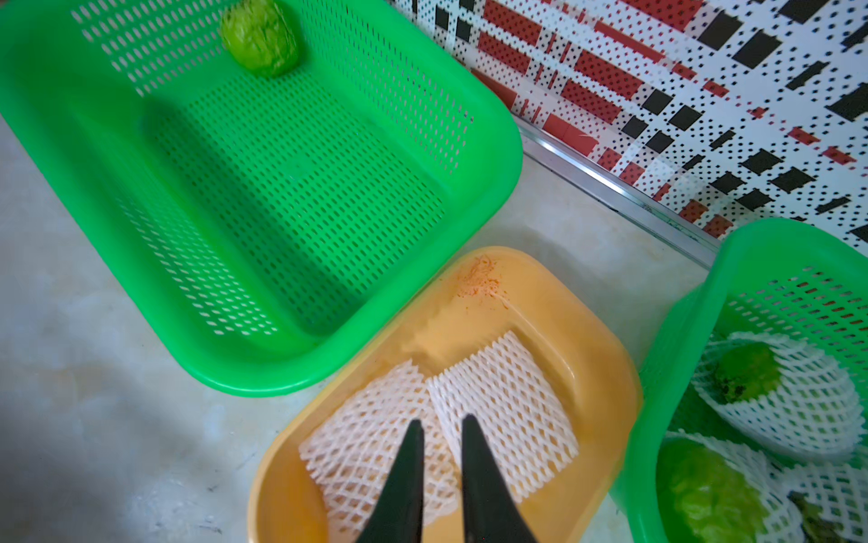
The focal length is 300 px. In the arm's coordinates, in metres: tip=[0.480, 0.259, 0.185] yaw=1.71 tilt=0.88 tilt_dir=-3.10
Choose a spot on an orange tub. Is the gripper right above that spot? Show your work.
Orange tub: at (495, 292)
Where the gripper would land: (415, 420)
Error right in the picture ≈ 0.071 m
Error up in the picture ≈ 0.102 m
Picture right, in the arm's axes = (cos(yaw), sin(yaw)) = (cos(1.71), sin(1.71)) = (-0.139, 0.990)
Picture up, in the arm's axes = (-sin(yaw), cos(yaw)) = (-0.990, -0.139)
Move = error right × picture right + error up × picture up = 0.071 × (-0.139, 0.990) + 0.102 × (-0.990, -0.139) = (-0.111, 0.056) m
Target = tip + move = (0.480, 0.259) + (-0.111, 0.056) = (0.369, 0.315) m
Length of the move = √((-0.111)² + 0.056²) = 0.124 m
Lined up (within 0.02 m)? 0.124 ≥ 0.02, so no
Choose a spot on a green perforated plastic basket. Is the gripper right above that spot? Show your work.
Green perforated plastic basket: at (272, 206)
Where the gripper would land: (415, 420)
Error right in the picture ≈ -0.147 m
Error up in the picture ≈ 0.177 m
Picture right, in the arm's axes = (cos(yaw), sin(yaw)) = (cos(1.71), sin(1.71)) = (-0.139, 0.990)
Picture up, in the arm's axes = (-sin(yaw), cos(yaw)) = (-0.990, -0.139)
Move = error right × picture right + error up × picture up = -0.147 × (-0.139, 0.990) + 0.177 × (-0.990, -0.139) = (-0.155, -0.170) m
Target = tip + move = (0.480, 0.259) + (-0.155, -0.170) = (0.325, 0.089) m
Length of the move = √((-0.155)² + (-0.170)²) = 0.230 m
Lined up (within 0.02 m)? 0.230 ≥ 0.02, so no
